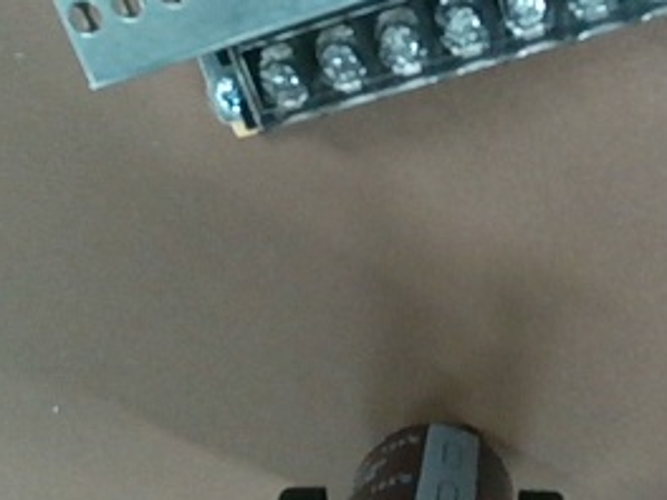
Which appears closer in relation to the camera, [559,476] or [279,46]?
[279,46]

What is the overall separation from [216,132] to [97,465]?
0.243ft

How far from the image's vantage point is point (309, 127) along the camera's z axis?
163mm

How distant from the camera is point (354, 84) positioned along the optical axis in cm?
14.5

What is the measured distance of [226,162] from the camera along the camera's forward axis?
6.67 inches

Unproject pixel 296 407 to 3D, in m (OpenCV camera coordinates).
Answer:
(-0.006, 0.029, 0.185)

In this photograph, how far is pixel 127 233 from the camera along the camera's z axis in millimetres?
179

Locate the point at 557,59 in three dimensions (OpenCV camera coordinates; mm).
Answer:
(35, -30, 149)

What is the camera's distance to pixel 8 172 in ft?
0.590

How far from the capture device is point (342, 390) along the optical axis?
181 millimetres

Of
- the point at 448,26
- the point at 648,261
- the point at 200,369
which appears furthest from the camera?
the point at 200,369

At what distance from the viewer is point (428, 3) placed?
139 mm

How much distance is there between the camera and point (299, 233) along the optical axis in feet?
0.562

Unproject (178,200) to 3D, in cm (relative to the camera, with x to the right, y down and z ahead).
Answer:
(-2.6, -0.9, 17.4)

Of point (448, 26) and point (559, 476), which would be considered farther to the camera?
point (559, 476)

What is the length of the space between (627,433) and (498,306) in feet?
0.110

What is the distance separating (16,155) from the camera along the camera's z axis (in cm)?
17.8

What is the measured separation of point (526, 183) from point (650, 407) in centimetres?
4.7

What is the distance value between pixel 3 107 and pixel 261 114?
0.051 metres

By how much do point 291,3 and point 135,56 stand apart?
2.1cm

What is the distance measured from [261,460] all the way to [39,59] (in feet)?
0.271

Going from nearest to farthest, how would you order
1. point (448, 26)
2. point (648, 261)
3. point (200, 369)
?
point (448, 26) < point (648, 261) < point (200, 369)

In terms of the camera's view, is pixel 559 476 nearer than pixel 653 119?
No
